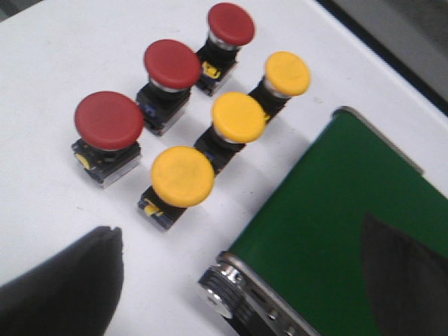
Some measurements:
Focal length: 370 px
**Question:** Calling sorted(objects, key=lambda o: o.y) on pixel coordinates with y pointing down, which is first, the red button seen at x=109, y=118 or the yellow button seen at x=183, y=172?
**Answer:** the red button

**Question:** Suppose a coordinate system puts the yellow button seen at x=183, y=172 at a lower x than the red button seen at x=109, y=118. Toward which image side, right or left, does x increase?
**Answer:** left

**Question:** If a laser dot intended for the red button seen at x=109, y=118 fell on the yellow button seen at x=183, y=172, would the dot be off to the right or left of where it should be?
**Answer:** right

